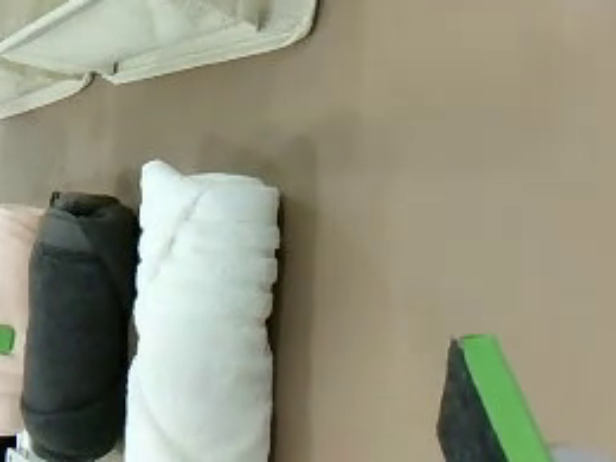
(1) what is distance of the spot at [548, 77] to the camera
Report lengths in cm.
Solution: 37.3
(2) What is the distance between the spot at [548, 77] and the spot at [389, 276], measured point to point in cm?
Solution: 13.3
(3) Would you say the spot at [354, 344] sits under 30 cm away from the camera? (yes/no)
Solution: No.
